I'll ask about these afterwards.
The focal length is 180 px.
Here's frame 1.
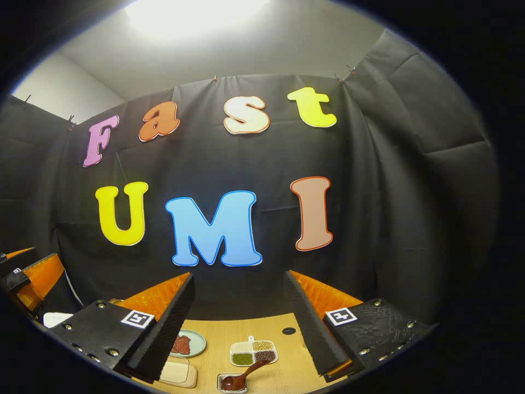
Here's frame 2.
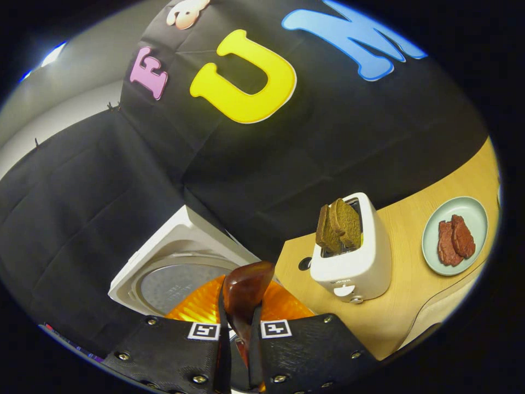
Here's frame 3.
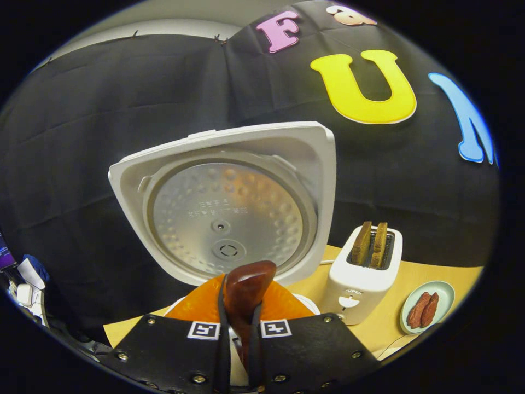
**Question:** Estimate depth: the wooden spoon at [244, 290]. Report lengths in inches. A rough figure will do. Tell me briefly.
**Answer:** Somewhere near 3 inches.

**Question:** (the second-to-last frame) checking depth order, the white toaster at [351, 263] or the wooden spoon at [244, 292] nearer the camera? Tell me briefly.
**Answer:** Going with the wooden spoon.

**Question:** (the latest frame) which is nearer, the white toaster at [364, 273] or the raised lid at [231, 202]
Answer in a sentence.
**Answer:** Pretty sure it's the raised lid.

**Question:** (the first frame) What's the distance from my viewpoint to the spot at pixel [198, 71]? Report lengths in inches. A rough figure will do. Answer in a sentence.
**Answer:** I'd estimate 49 inches.

